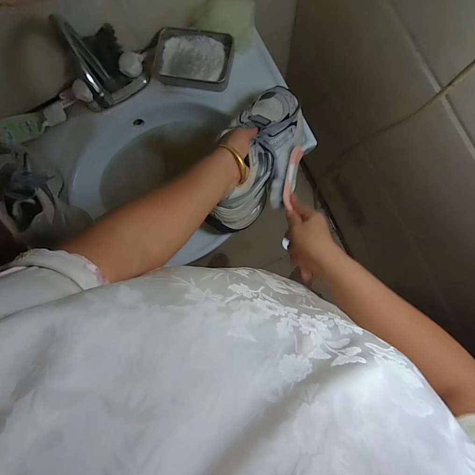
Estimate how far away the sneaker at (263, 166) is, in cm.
50.5
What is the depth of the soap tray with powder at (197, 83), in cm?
58.3
